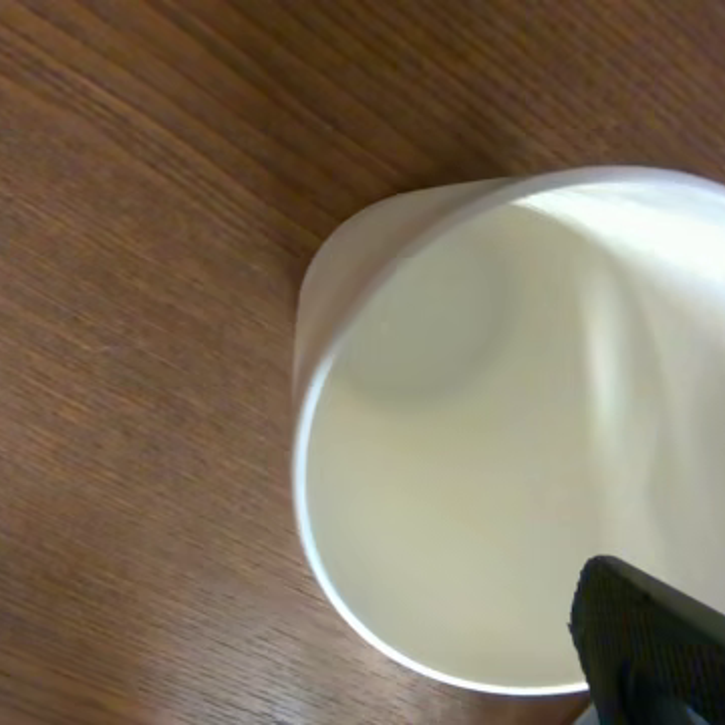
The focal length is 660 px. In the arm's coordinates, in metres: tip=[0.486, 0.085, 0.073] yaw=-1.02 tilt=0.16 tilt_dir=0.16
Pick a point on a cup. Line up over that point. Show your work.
Cup: pixel (685, 381)
Spot straight below the gripper: (249, 398)
Offset right in the image ≈ 0.077 m
Offset up in the image ≈ 0.024 m
Image right, in the arm's axes = (cos(yaw), sin(yaw)) = (cos(-1.02), sin(-1.02)) = (0.523, -0.852)
Image up, in the arm's axes = (-sin(yaw), cos(yaw)) = (0.852, 0.523)
Move = offset right × image right + offset up × image up = 0.077 × (0.523, -0.852) + 0.024 × (0.852, 0.523) = (0.061, -0.053) m
Target = tip + move = (0.486, 0.085) + (0.061, -0.053) = (0.547, 0.032) m
Length of the move = √(0.061² + (-0.053)²) = 0.081 m
Lined up before moving (within 0.02 m)? 0.081 ≥ 0.02, so no
